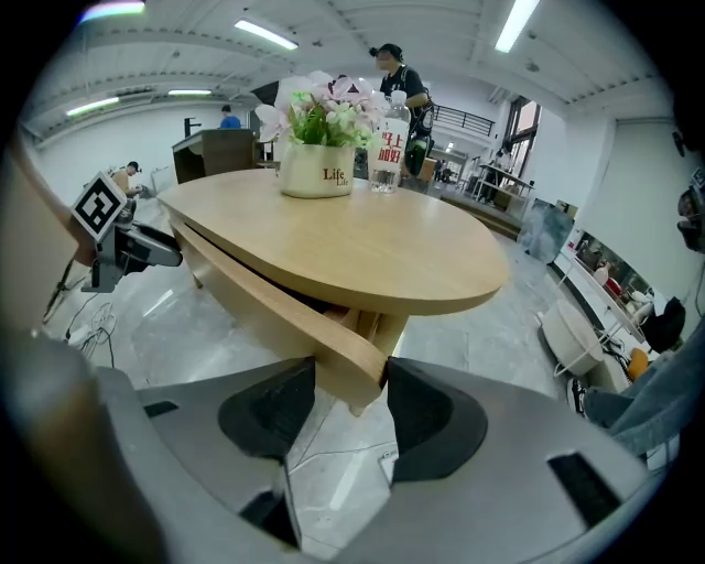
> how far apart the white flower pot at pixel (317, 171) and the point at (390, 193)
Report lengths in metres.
Roughly 0.201 metres in a straight line.
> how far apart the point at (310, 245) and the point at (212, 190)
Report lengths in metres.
Roughly 0.374 metres in a straight line.
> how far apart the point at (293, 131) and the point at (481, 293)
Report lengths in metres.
Roughly 0.265 metres in a straight line.
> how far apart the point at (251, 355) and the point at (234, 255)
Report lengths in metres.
Roughly 0.479 metres in a straight line.
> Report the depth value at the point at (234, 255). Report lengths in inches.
About 4.8 inches.
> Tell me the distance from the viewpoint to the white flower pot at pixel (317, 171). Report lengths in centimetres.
21.1 centimetres or so.
